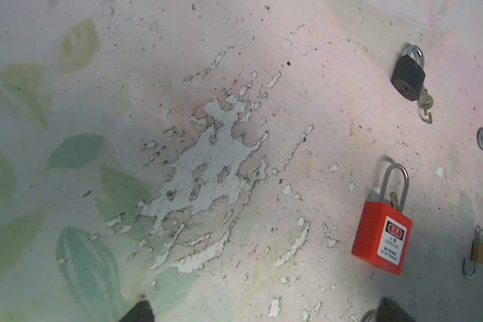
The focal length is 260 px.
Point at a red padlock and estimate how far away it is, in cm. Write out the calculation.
Position in the image: (384, 228)
Edges: (363, 209), (412, 223)
Size in pixels = √((412 − 363)² + (223 − 209)²) = 51 px
Actual size ≈ 4.4 cm
Depth = focal length × actual size / size in pixels = 260 × 4.4 / 51 = 22.4 cm
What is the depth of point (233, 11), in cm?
18.4
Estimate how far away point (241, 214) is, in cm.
17.8
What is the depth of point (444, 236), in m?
0.278
